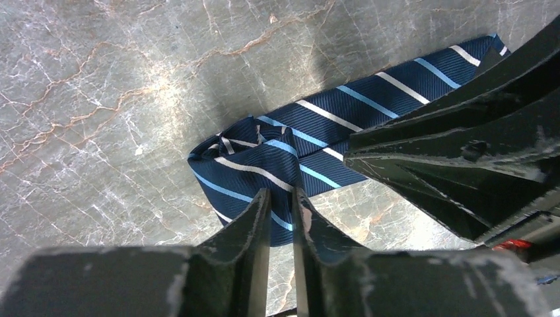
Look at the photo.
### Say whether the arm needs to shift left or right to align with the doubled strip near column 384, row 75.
Right.

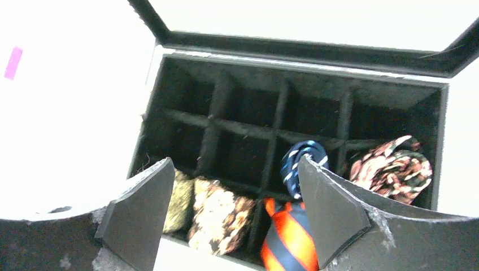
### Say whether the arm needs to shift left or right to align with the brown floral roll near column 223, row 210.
Left.

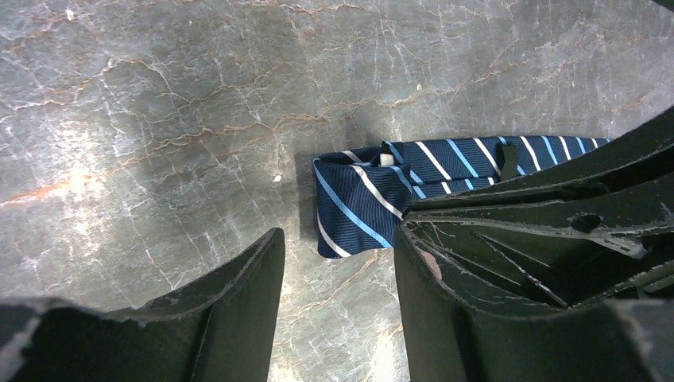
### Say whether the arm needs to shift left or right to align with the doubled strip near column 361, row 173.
Right.

